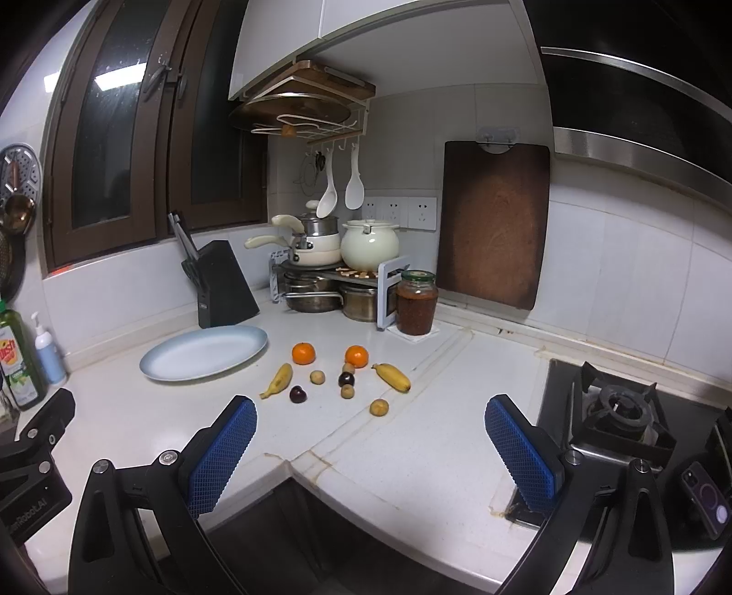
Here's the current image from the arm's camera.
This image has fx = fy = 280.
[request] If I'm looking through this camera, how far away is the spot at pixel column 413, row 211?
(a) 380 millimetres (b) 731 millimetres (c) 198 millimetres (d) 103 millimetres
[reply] b
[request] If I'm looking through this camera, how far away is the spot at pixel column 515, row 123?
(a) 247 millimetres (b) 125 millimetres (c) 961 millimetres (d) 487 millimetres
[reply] d
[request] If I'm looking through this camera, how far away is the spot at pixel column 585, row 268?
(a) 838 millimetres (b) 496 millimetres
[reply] b
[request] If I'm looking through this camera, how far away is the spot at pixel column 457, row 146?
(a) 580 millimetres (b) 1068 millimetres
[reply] a
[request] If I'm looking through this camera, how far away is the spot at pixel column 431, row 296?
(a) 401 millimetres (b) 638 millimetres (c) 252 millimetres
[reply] b
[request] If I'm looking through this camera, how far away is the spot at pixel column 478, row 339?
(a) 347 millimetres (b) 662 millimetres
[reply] b
